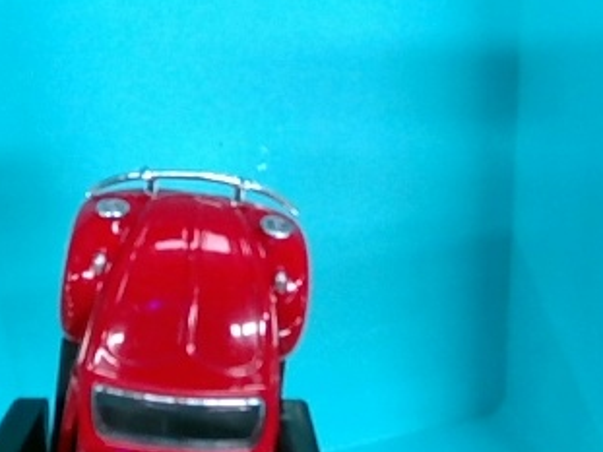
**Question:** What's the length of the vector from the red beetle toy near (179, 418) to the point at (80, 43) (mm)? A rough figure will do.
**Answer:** Approximately 168 millimetres

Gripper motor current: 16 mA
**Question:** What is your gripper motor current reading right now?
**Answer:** My gripper motor current reads 16 mA.

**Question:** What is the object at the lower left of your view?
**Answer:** A red toy car

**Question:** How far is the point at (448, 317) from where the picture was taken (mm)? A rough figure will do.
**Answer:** Approximately 356 millimetres

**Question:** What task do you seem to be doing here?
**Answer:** Picking up or placing a toy car

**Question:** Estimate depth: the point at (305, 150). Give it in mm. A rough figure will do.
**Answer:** Approximately 300 millimetres

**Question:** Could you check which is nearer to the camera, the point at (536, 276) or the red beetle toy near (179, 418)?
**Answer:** The red beetle toy near (179, 418)

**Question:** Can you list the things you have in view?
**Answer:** I can see a shiny red toy car, a bright blue surface that looks like the inside of a bin or tray, and dark gripper tips at the bottom edge.

